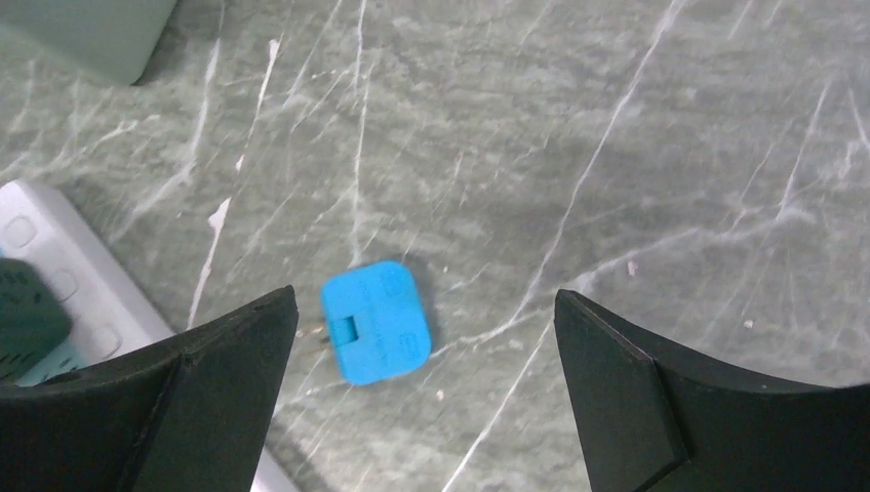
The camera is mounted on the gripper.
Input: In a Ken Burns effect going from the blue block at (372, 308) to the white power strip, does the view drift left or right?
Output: left
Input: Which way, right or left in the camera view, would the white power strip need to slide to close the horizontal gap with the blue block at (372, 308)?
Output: right
